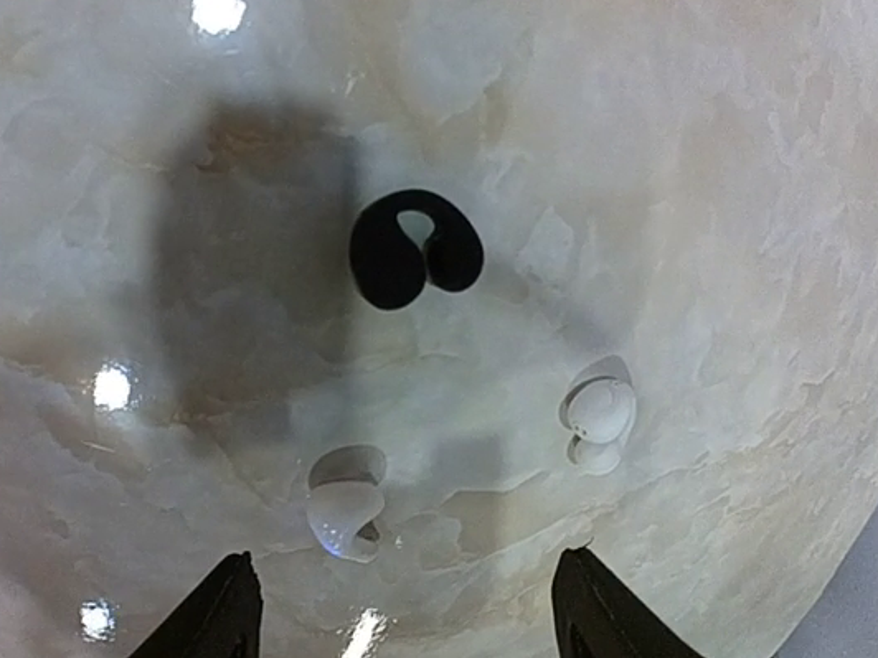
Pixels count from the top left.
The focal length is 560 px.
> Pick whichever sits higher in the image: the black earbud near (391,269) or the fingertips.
The black earbud near (391,269)
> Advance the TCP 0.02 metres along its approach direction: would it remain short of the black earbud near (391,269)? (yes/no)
Yes
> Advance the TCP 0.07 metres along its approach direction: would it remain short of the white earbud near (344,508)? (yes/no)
No
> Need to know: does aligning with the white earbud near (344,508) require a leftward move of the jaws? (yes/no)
Yes
